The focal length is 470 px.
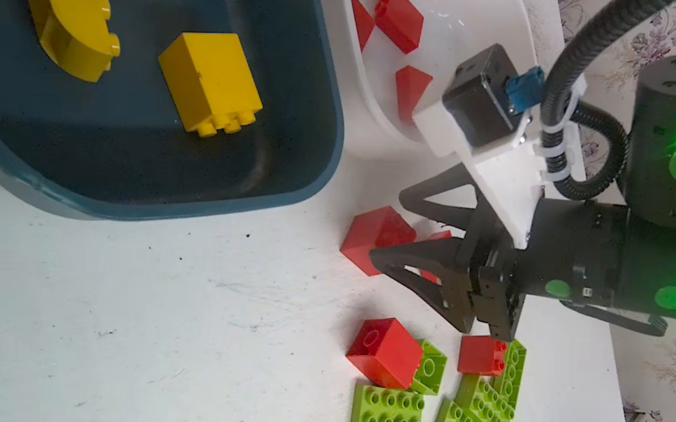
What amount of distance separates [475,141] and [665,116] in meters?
0.086

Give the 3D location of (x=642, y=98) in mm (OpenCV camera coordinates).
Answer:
(131, -46, 188)

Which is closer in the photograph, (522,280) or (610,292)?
(610,292)

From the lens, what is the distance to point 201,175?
0.962ft

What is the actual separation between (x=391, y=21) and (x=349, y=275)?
198mm

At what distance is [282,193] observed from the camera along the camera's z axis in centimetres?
24.9

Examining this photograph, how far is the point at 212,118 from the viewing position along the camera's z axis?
0.905 feet

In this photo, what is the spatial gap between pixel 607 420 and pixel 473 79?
56.9 centimetres

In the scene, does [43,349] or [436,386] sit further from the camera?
[436,386]

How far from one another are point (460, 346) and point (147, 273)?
10.37 inches

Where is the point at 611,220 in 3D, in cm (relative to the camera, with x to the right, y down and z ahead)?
(15.5, 0.4, 24.4)

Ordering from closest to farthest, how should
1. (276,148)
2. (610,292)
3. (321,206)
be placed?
(610,292)
(276,148)
(321,206)

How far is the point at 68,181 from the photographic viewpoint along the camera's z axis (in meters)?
0.255

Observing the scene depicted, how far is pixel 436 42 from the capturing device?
18.06 inches

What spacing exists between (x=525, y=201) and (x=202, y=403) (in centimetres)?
20.9

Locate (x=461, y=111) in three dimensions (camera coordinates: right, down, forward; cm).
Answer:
(6.2, -4.5, 23.1)

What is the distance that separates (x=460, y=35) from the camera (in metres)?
0.485

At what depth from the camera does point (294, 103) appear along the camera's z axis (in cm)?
30.4

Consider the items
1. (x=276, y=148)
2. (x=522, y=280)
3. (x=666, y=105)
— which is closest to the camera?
(x=666, y=105)

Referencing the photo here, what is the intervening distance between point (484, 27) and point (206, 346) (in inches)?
15.00

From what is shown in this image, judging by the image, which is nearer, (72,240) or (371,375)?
(72,240)

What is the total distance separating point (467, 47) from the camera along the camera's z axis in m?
0.489

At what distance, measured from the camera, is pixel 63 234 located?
25.1 centimetres
